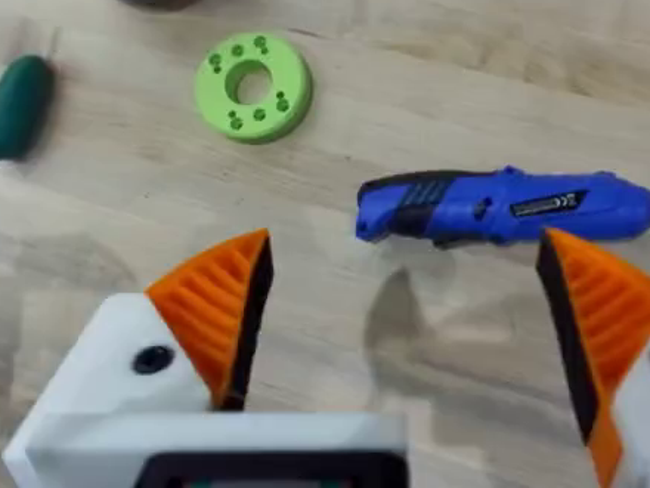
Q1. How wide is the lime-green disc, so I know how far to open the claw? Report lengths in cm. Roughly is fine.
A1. It measures about 9 cm.

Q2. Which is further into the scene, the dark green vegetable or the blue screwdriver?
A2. I think the dark green vegetable.

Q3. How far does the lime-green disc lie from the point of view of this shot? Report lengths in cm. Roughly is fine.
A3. Maybe 41 cm.

